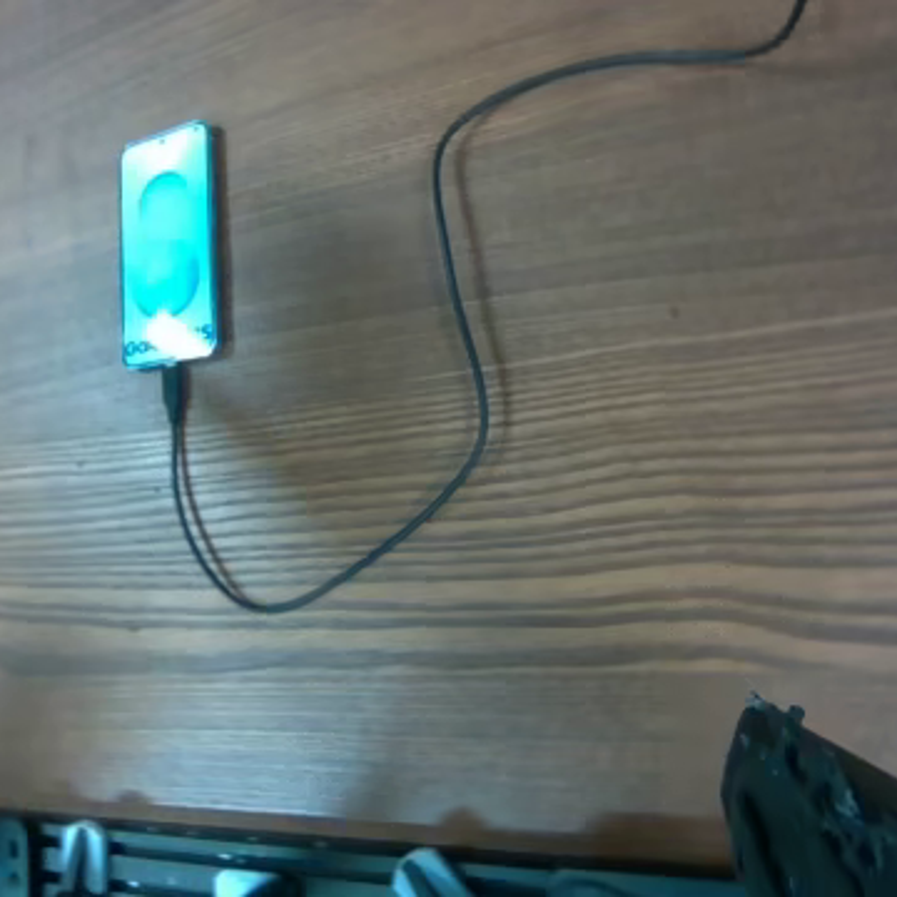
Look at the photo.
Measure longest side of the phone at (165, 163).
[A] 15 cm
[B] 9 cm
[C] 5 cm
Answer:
[A]
